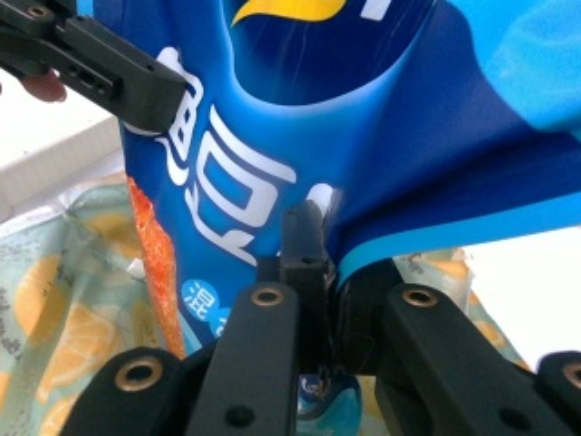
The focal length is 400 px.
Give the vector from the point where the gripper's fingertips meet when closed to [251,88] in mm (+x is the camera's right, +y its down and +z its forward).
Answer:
(-17, -44, 0)

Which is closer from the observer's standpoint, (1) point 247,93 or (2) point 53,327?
(1) point 247,93

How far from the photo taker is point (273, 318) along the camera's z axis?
0.064 meters

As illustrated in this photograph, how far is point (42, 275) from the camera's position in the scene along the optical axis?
18.2 cm

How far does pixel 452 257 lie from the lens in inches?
8.99

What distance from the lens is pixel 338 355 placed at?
0.083 m

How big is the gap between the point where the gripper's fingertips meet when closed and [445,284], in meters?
0.133

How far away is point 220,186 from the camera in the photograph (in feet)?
0.377

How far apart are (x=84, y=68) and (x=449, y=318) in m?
0.127

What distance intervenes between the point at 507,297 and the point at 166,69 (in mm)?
261

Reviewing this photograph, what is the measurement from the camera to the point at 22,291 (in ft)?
0.578

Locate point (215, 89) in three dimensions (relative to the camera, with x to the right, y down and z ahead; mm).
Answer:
(-23, -39, 121)

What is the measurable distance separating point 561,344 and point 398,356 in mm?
243

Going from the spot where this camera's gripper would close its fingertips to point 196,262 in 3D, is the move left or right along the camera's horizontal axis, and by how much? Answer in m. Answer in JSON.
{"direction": "left", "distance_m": 0.037}

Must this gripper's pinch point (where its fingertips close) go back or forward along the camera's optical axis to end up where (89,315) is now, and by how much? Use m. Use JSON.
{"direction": "forward", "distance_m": 0.071}

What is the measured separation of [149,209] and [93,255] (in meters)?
0.091

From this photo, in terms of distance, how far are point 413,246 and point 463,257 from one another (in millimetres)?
175

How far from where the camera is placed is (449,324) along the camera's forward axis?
65 mm

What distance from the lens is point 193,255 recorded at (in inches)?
5.21

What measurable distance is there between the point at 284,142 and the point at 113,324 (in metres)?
0.133

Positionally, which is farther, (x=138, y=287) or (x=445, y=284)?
(x=138, y=287)

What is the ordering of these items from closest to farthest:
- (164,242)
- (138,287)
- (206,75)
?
1. (206,75)
2. (164,242)
3. (138,287)

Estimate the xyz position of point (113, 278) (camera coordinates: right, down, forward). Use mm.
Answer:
(-102, 35, 223)

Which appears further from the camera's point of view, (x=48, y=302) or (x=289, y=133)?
(x=48, y=302)

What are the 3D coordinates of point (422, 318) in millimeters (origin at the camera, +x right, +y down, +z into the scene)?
(22, 17, 66)

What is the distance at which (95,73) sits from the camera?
12.4 centimetres

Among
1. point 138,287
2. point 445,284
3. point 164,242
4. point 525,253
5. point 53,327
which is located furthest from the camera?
point 525,253
